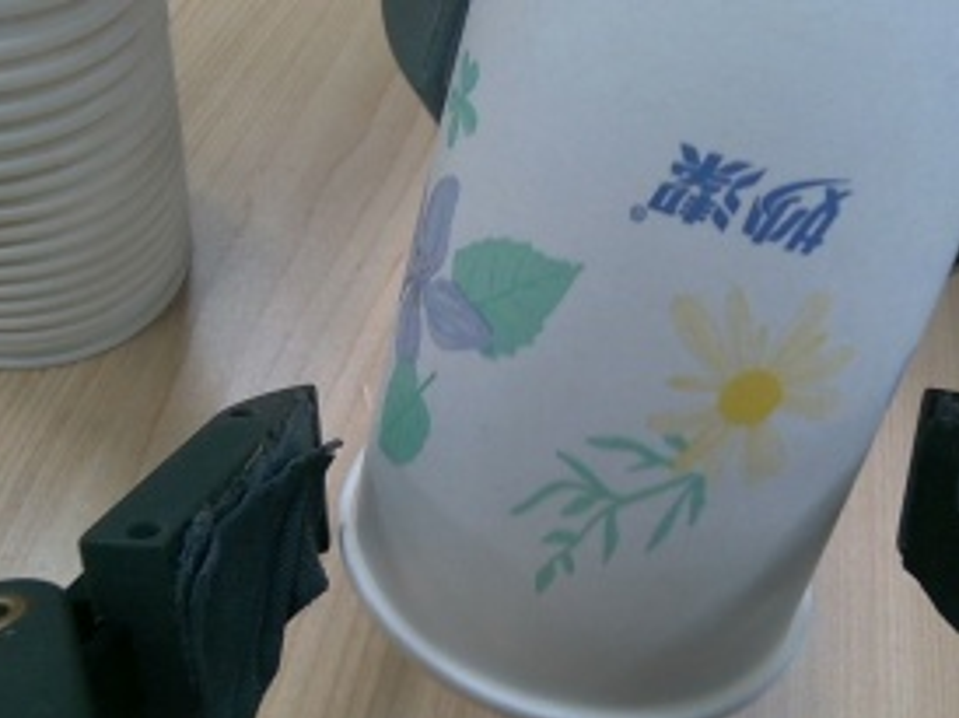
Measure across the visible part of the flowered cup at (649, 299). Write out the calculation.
Real span ≈ 5.1 cm
Endpoints: (423, 204), (887, 400)
Span in the image = √((887 - 423)² + (400 - 204)²) = 504 px
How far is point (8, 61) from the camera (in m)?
0.11
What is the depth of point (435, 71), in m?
0.08
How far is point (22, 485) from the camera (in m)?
0.16
